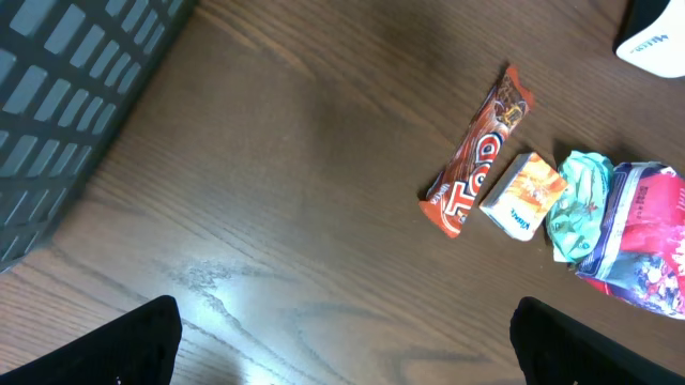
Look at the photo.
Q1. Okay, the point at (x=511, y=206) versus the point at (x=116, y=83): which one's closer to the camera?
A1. point at (x=116, y=83)

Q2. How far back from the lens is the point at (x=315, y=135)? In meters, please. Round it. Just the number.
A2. 0.34

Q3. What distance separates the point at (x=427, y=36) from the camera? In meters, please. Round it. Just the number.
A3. 0.35

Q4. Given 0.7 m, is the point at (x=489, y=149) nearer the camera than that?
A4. Yes

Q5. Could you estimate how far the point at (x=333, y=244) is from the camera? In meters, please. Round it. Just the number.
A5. 0.34

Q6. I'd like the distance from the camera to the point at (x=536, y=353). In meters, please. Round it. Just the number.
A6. 0.08

